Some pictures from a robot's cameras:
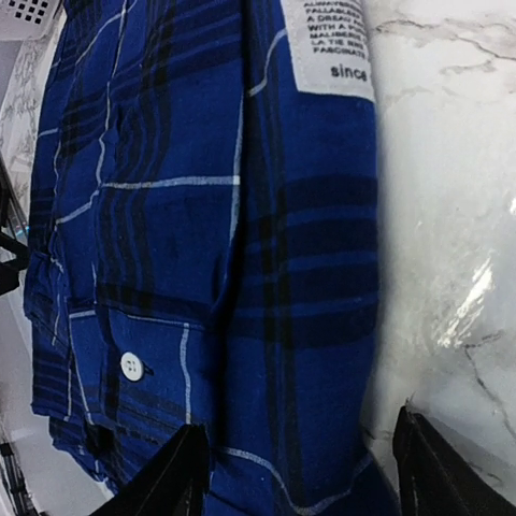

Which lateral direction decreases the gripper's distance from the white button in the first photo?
Left.
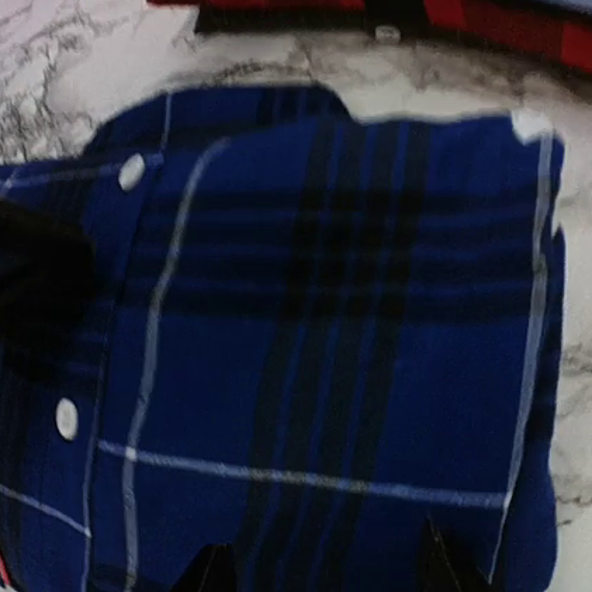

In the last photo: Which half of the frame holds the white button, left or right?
Left.
